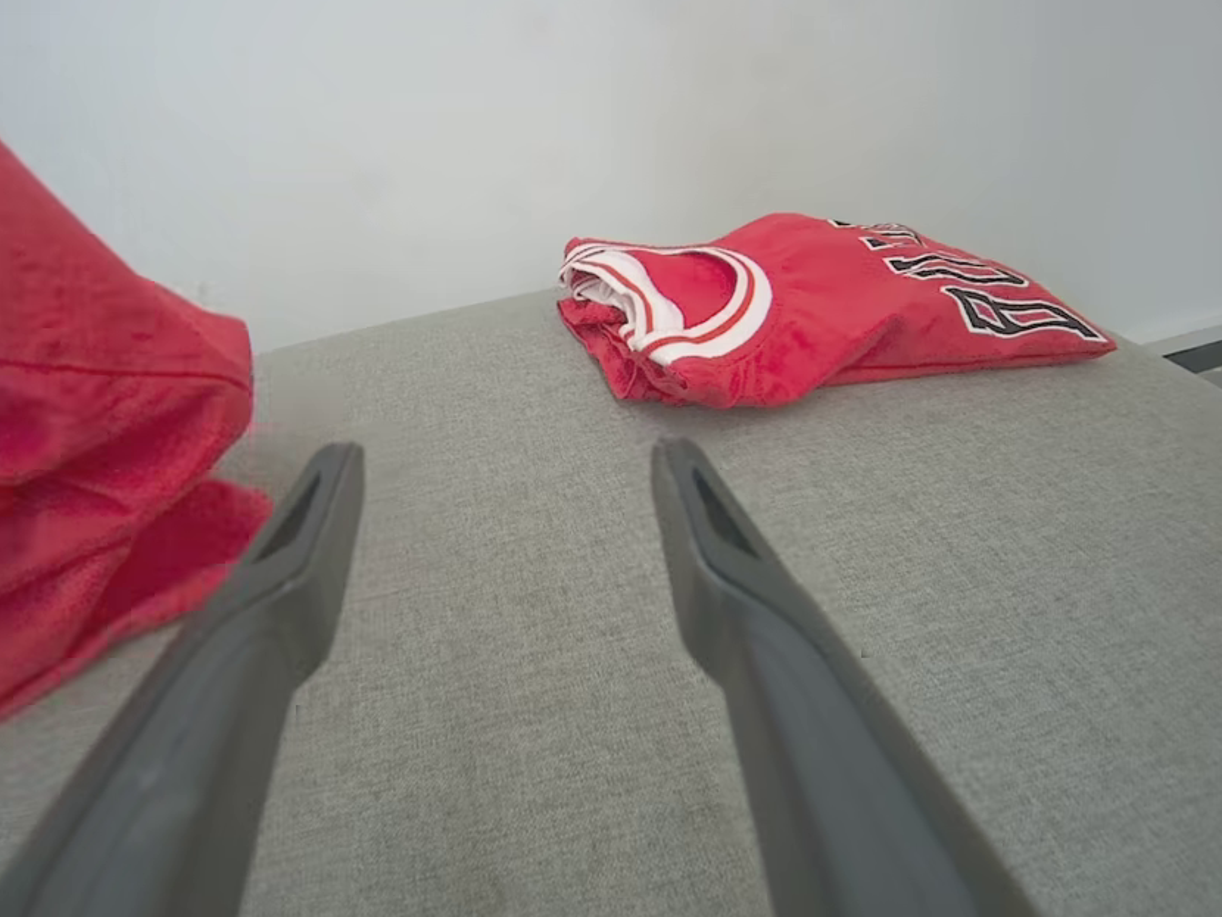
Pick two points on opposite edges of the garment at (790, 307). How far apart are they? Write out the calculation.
True span ≈ 20.4 cm
Endpoints: (576, 334), (1027, 278)
Apparent span = √((1027 − 576)² + (334 − 278)²) = 454 px
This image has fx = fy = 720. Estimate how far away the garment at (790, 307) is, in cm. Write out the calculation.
Distance from the camera = focal length × true span ÷ apparent span = 720 × 20.4 ÷ 454 = 32.4 cm
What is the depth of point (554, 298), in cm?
43.6
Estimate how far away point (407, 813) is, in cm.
17.7
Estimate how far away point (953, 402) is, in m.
0.277
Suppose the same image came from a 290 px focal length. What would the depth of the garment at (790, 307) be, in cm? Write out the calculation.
Distance from the camera = focal length × true span ÷ apparent span = 290 × 20.4 ÷ 454 = 13.0 cm
